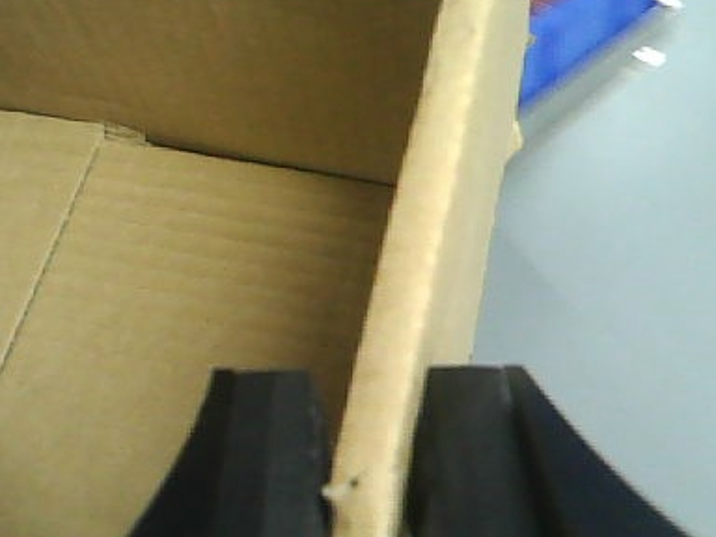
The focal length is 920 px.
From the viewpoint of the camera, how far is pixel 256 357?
314 mm

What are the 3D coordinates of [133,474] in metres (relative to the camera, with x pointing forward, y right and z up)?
(0.301, -0.071, -0.064)

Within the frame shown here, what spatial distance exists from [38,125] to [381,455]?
0.30 m

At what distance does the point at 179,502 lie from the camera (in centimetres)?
8.9

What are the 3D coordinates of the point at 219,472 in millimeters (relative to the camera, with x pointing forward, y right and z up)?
(91, -13, -19)

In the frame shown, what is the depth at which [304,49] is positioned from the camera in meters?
0.28

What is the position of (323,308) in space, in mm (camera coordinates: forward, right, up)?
(318, -12, -14)

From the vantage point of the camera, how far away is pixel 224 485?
8.9 cm

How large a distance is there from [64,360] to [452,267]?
224 millimetres

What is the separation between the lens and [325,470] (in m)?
0.10

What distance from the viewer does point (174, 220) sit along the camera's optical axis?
1.110 ft

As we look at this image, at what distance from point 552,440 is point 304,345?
0.22 meters

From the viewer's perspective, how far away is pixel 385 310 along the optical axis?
0.356 feet

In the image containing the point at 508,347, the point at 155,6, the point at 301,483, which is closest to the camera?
the point at 301,483

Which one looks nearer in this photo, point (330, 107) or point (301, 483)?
point (301, 483)

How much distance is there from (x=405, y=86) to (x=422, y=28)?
1.09 inches

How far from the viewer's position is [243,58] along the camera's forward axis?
0.29 meters

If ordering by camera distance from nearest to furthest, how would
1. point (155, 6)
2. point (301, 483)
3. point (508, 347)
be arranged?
point (301, 483) < point (155, 6) < point (508, 347)

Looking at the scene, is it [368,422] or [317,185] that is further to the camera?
[317,185]

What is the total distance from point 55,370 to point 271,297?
7.6 centimetres

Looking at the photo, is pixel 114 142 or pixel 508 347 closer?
pixel 114 142

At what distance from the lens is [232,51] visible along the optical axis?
0.29 meters

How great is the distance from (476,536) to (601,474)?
1.3 cm
